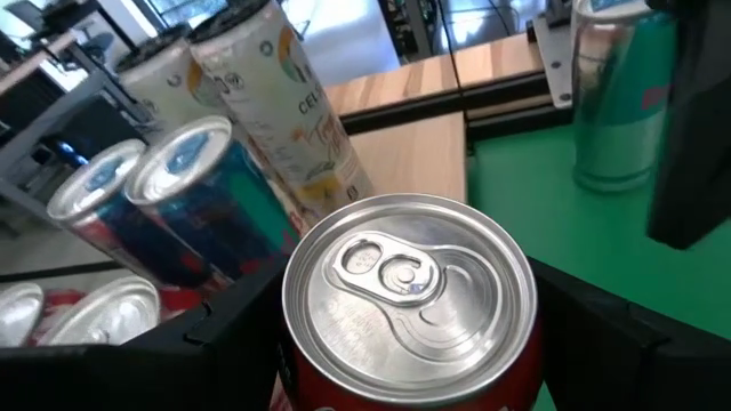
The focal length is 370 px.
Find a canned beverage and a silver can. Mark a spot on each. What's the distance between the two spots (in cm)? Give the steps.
Canned beverage: at (409, 298), depth ≈ 8.2 cm
Silver can: at (115, 314), depth ≈ 11.2 cm
Difference in the image plane ≈ 8.8 cm
Depth difference = 11.2 - 8.2 = 3.0 cm
Straight-line distance = √(difference in the image plane² + depth difference²) = √(8.8² + 3.0²) = 9.3 cm
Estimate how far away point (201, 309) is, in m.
0.072
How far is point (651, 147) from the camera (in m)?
0.246
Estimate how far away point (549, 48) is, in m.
0.365
